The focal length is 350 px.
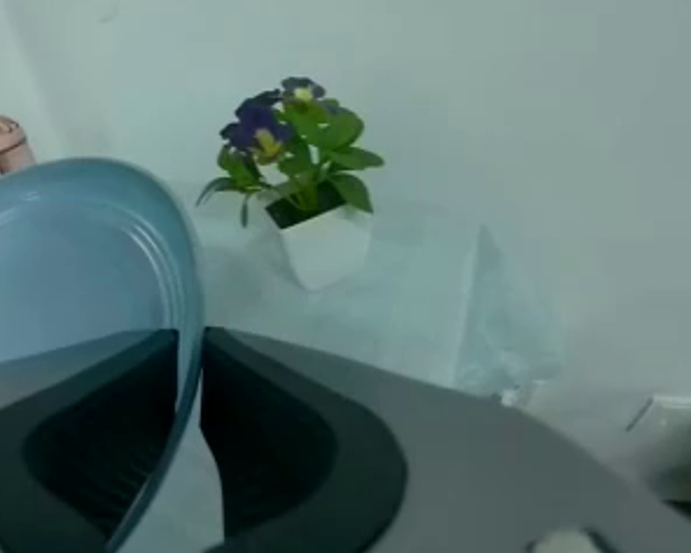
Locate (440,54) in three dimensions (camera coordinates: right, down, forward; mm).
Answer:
(106, -199, 311)

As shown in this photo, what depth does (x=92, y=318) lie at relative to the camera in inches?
5.48

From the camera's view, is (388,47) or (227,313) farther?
(388,47)

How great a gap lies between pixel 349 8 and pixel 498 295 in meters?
0.352

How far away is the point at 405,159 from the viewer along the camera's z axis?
1.320 ft

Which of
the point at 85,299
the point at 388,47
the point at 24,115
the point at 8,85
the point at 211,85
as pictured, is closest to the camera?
the point at 85,299

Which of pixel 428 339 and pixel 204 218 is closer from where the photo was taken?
pixel 428 339

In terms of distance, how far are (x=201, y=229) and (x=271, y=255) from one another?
3.96 inches

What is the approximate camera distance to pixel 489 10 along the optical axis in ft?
0.882

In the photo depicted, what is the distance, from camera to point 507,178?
0.374 m

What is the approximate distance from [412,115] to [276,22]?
186mm

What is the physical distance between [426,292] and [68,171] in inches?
9.65

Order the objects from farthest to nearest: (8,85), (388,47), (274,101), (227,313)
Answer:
(8,85), (388,47), (227,313), (274,101)

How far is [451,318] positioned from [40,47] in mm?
982

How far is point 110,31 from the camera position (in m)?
0.405

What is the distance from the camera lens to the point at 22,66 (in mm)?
573

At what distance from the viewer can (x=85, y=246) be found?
14.5 centimetres

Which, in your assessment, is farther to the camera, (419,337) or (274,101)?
(419,337)

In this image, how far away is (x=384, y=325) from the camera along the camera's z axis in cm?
25.4

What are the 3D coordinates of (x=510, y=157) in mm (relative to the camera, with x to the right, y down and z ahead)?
(171, -107, 359)

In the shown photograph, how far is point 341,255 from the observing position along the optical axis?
0.262 metres

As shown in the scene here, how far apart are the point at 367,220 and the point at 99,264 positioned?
17.4 cm

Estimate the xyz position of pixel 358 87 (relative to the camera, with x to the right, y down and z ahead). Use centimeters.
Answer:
(2.6, -19.9, 36.0)
